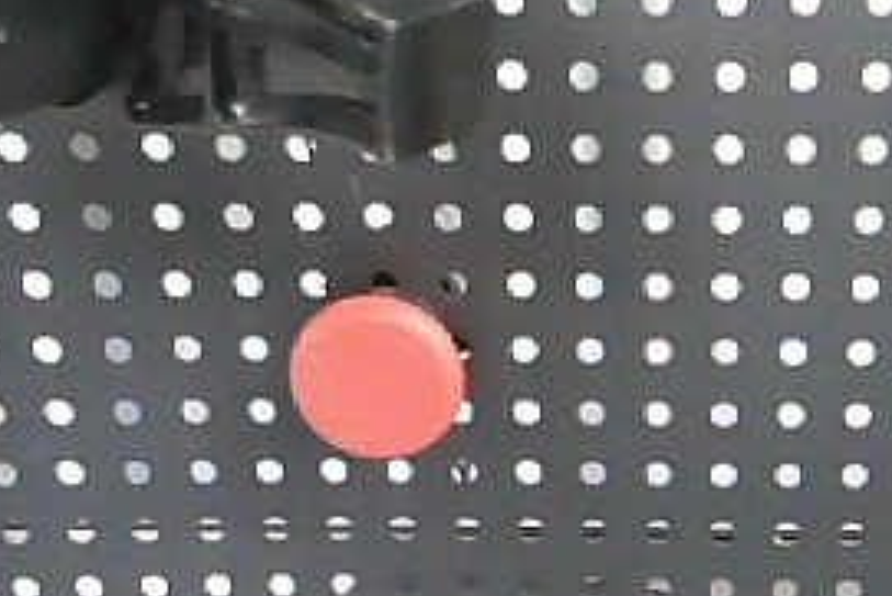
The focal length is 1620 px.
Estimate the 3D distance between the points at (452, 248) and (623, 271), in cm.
3.9
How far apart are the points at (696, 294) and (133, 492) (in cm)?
14.6
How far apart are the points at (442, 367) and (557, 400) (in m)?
0.036
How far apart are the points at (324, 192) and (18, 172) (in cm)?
6.9
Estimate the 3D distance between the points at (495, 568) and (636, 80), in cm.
12.5
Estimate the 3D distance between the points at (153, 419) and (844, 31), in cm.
18.4
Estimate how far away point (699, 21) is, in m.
0.346
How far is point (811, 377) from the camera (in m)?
0.380
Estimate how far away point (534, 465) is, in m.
0.392
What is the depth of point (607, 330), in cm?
37.9
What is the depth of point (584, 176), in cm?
36.2
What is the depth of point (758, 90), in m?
0.351
